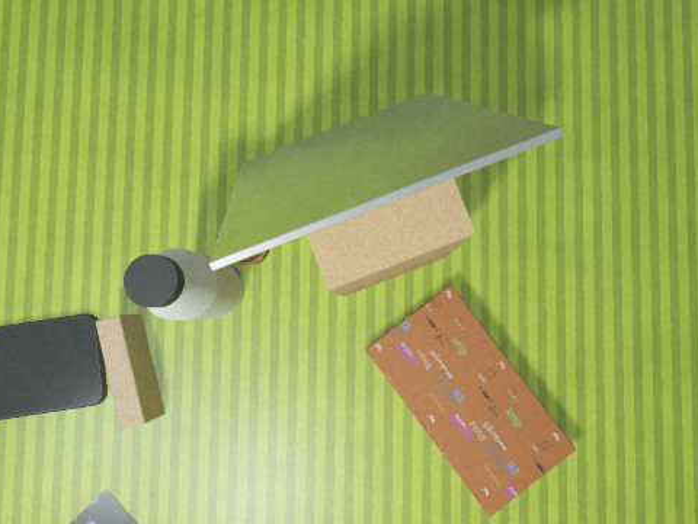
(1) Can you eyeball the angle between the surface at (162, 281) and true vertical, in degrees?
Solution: 90
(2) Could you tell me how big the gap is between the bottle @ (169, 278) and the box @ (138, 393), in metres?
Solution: 0.04
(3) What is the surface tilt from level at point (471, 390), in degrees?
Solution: 0
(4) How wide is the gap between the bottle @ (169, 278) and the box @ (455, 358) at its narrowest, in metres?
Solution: 0.10
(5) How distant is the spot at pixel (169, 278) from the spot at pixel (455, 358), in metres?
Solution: 0.22
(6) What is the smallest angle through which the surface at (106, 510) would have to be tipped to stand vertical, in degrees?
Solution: 90
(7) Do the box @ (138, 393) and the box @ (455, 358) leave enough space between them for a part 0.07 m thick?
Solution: yes
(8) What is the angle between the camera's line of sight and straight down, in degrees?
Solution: 5
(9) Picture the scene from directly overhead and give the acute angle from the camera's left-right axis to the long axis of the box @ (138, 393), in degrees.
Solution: 75
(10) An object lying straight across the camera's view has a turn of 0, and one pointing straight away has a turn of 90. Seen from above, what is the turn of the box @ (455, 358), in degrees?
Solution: 53
